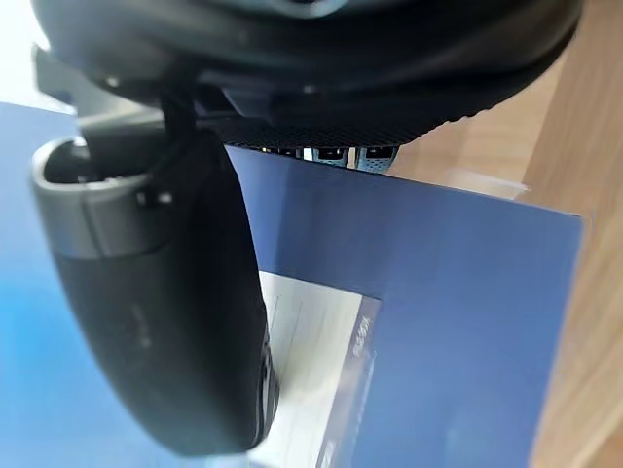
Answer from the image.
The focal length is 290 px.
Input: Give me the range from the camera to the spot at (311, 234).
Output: 4 in
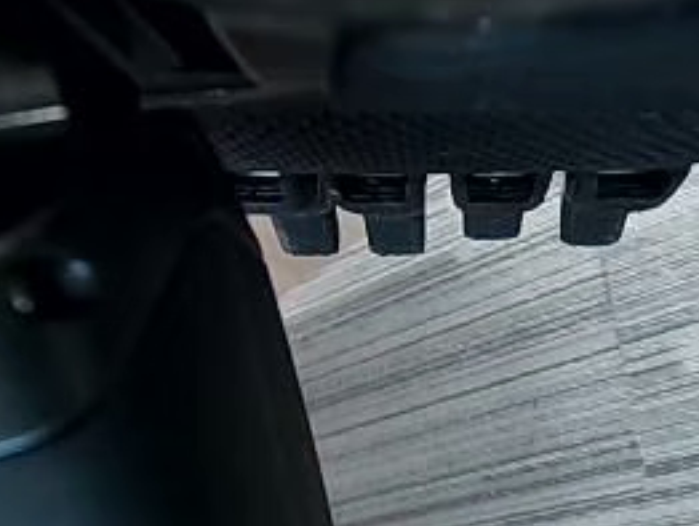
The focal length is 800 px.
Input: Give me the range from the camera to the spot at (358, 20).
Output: 2 in
